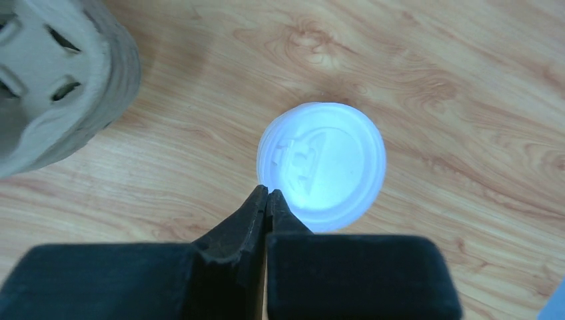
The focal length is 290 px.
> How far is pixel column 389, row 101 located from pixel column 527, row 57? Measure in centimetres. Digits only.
13.0
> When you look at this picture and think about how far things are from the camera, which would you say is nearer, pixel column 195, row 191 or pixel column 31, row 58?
pixel column 31, row 58
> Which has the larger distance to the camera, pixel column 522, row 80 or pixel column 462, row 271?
pixel column 462, row 271
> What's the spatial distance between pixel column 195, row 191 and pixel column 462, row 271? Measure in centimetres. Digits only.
28.1
